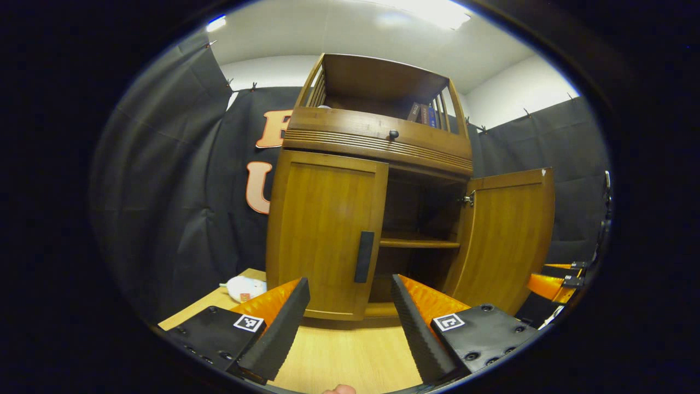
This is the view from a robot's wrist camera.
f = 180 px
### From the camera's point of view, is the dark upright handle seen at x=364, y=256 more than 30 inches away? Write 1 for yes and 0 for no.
0

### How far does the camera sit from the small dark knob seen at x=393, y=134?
16.6 inches

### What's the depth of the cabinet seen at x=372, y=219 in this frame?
16.6 inches

